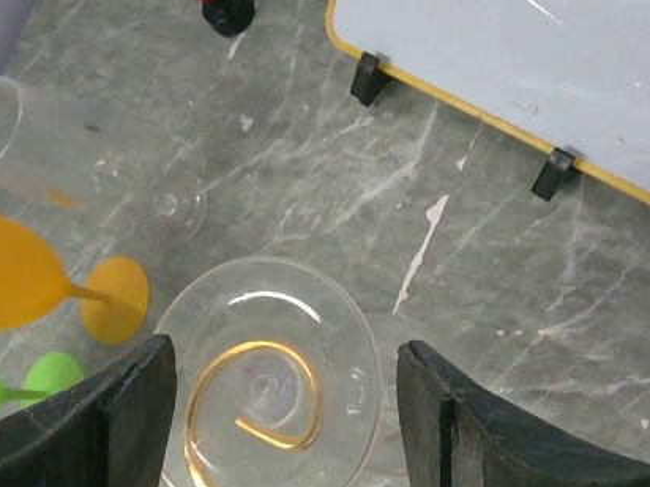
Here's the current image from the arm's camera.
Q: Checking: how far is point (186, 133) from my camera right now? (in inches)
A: The camera is 20.8 in from point (186, 133).
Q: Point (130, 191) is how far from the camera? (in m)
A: Looks like 0.537 m.
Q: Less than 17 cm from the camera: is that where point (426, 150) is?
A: No.
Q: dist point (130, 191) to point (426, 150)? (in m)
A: Roughly 0.261 m in a straight line.
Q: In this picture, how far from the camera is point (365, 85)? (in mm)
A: Roughly 432 mm from the viewpoint.
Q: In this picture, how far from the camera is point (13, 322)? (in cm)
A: The depth is 40.9 cm.
